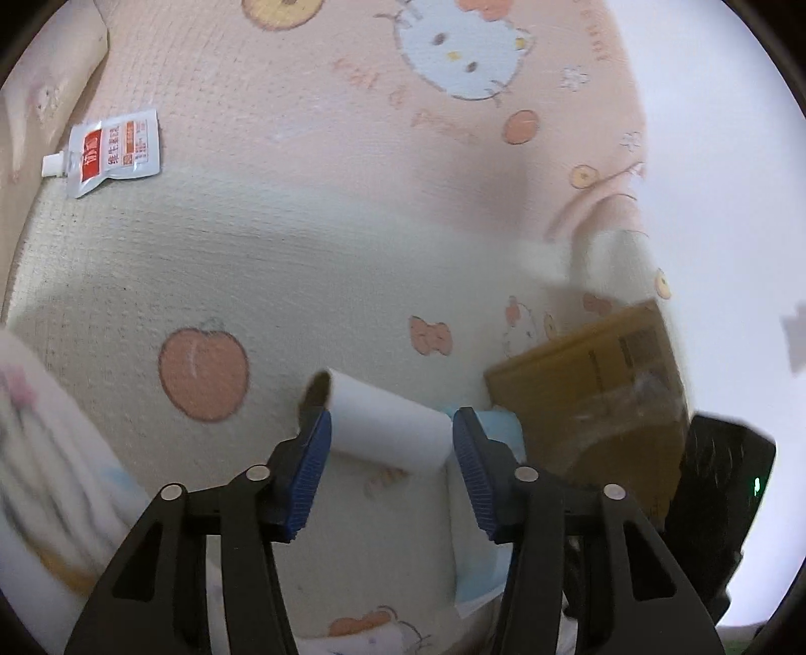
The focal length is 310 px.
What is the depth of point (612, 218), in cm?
45.1
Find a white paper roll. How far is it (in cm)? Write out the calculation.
Location: (387, 433)
Edge pixels: (363, 458), (390, 392)
Size in pixels = sqrt((390 - 363)^2 + (458 - 392)^2) = 71 px
Actual size ≈ 4.2 cm
Distance = focal length * actual size / size in pixels = 310 * 4.2 / 71 = 18.3 cm
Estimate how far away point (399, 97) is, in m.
0.25
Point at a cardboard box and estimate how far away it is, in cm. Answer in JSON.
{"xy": [597, 399], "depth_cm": 22.2}
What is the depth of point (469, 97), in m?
0.28
